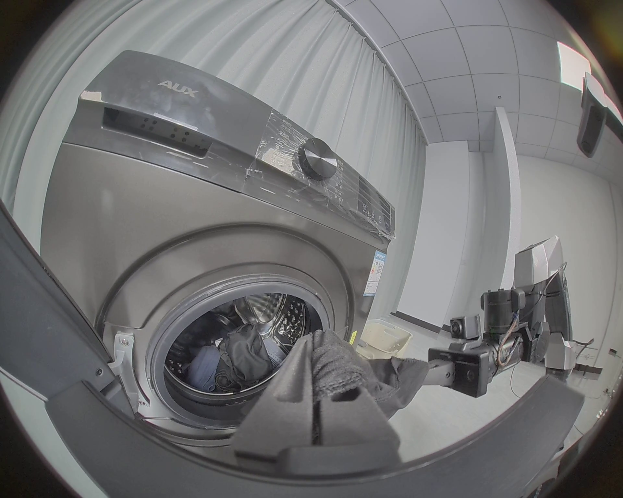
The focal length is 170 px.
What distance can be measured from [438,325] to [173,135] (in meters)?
2.682

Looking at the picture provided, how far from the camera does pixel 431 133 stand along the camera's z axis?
2.027 m

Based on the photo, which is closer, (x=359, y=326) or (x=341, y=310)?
(x=341, y=310)

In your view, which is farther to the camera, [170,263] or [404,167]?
[404,167]

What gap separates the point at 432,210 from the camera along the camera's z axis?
2071 millimetres

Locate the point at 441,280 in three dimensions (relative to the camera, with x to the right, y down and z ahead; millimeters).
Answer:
(1723, 426, 1858)

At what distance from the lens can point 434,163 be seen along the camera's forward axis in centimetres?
212.7

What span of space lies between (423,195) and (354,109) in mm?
1825

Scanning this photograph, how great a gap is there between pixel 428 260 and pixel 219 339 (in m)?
2.458

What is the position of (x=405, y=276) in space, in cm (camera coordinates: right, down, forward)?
(130.4, 39.4, 213.9)

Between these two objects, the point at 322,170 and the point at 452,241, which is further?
the point at 452,241

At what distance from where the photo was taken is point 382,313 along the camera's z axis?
1906 mm

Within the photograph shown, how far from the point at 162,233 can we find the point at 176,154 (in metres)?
0.077

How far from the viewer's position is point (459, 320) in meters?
0.164

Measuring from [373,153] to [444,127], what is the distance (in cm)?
193.3

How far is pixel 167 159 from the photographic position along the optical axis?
116 mm

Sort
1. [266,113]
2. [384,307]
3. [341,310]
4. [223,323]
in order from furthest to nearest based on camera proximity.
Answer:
1. [384,307]
2. [223,323]
3. [341,310]
4. [266,113]

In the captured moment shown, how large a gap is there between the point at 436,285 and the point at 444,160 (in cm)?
194.5

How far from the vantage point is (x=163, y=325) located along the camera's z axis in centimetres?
13.9

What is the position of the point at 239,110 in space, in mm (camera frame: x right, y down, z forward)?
(-79, -152, 145)

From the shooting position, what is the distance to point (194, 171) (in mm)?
134

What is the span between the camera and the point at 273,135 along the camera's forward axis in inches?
6.91

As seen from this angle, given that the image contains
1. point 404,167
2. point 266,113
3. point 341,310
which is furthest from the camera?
point 404,167
